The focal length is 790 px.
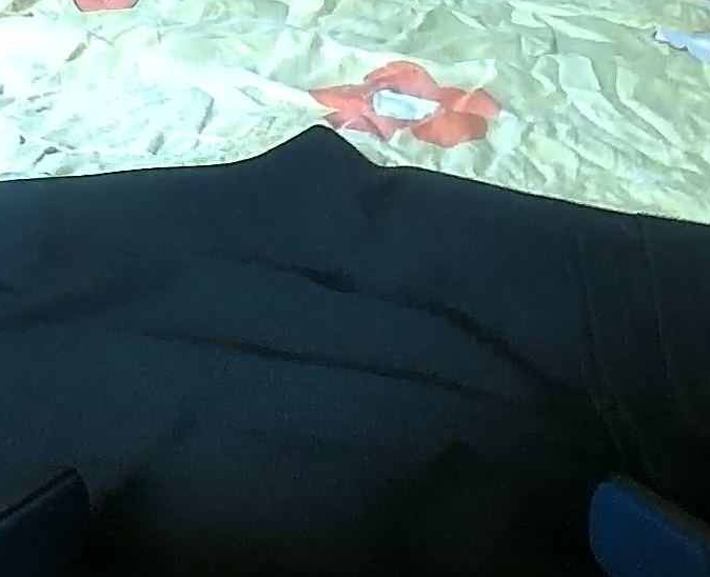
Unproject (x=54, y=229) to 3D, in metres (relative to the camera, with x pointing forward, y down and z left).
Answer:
(0.224, -0.018, 0.090)

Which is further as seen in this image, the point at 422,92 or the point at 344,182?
the point at 422,92

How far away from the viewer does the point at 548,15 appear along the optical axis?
516 mm

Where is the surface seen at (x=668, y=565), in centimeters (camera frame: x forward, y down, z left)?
(10.4, 4.1, -4.6)

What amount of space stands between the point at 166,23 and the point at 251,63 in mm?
87

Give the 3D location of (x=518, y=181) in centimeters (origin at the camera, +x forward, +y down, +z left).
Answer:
(30.9, -4.3, -6.6)

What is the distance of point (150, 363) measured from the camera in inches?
7.01

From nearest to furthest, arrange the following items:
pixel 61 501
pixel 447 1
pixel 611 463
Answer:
pixel 61 501, pixel 611 463, pixel 447 1

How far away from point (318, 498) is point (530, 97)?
11.15 inches

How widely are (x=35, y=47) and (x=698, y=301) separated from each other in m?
0.373

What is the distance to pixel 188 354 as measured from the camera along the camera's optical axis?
7.08 inches

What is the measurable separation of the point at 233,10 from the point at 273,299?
0.344 metres

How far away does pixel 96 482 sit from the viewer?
151 millimetres

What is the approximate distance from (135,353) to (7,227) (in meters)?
0.075

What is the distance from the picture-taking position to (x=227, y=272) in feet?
0.675

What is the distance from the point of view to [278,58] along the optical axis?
40.4 cm

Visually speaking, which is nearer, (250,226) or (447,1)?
(250,226)

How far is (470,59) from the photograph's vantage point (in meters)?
0.426

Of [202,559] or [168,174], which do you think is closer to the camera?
[202,559]

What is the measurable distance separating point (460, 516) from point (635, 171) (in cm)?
22.1

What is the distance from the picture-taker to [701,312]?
195 mm

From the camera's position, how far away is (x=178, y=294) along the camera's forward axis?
198mm

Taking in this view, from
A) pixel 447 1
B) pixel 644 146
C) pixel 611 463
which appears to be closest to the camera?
pixel 611 463
